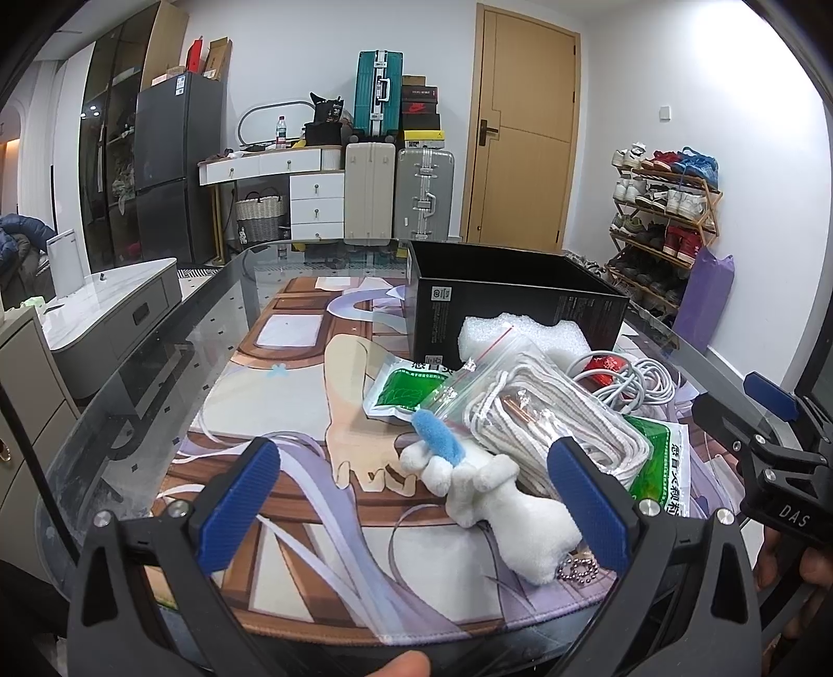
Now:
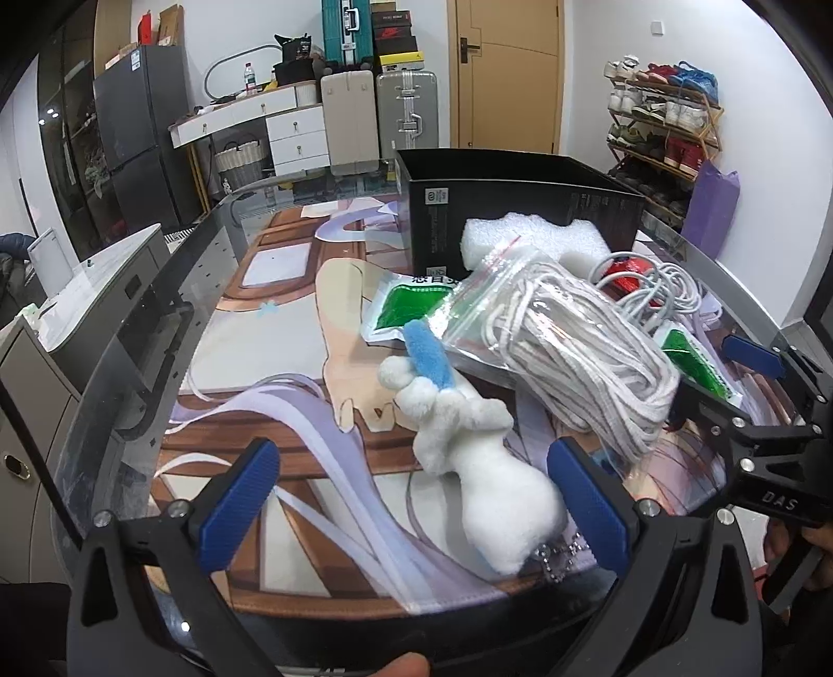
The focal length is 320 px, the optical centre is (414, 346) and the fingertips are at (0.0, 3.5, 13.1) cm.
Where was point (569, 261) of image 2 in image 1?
[552, 357]
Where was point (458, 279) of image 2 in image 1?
[452, 369]
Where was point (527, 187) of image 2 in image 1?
[521, 290]
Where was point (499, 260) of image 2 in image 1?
[489, 354]
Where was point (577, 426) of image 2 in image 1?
[540, 494]
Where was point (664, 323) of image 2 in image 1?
[633, 413]
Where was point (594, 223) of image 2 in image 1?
[578, 323]
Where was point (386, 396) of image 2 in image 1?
[379, 463]
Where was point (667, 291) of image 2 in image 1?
[638, 385]
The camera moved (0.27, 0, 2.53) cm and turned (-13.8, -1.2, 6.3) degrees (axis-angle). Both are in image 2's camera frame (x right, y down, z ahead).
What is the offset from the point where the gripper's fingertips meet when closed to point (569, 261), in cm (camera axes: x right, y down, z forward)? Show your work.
Same point in image 1: (552, 357)
Lens distortion: too large to triangulate
Depth by eye ~ 16.1 cm
Right of the camera ~ 8.8 cm
Down from the camera ~ -4.8 cm
Offset = (right, down, depth) - fingertips = (8.8, -4.8, 16.1) - (0.0, 3.5, 13.1) = (8.8, -8.3, 3.0) cm
Between the fingers? no
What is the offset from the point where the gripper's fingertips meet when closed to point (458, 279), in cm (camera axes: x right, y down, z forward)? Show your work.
Same point in image 1: (452, 369)
Lens distortion: small
With the camera's turn undone = (452, 369) rotated by (13.8, 1.2, -6.3) degrees = (457, 287)
Shift in y = 287 - 279 = 8 px, too small to triangulate
Depth by eye ~ 19.8 cm
Right of the camera = (x - centre x) * depth / focal length = (458 - 414) * 19.8 / 320 = 2.7 cm
Down from the camera = (y - centre y) * depth / focal length = (279 - 346) * 19.8 / 320 = -4.1 cm
Offset = (right, down, depth) - fingertips = (2.7, -4.1, 19.8) - (0.0, 3.5, 13.1) = (2.7, -7.6, 6.7) cm
Between the fingers? no
